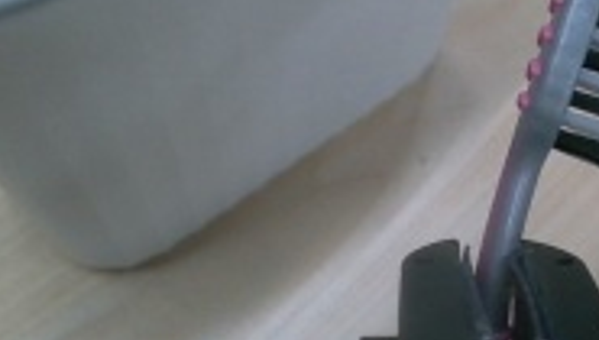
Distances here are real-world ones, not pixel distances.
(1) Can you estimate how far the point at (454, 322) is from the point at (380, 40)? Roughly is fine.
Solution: ~13 cm
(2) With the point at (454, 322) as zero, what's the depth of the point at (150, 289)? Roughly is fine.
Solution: ~13 cm
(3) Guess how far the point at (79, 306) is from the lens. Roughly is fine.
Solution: ~21 cm
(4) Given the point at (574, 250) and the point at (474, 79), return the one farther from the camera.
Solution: the point at (474, 79)
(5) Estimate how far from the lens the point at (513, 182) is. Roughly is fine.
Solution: ~9 cm
